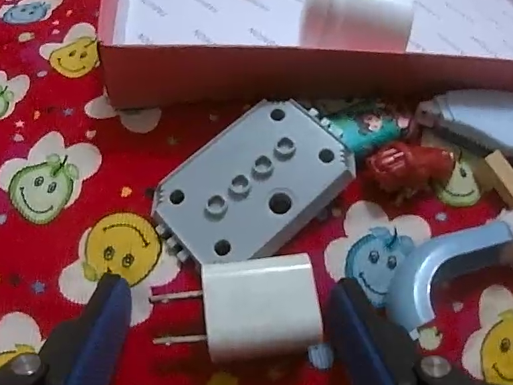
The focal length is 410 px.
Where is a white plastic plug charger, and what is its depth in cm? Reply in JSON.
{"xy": [261, 309], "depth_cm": 9.7}
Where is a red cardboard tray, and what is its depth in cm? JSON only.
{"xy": [352, 73], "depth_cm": 14.9}
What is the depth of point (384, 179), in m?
0.134
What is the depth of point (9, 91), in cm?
16.9
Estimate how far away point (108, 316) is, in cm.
9.8
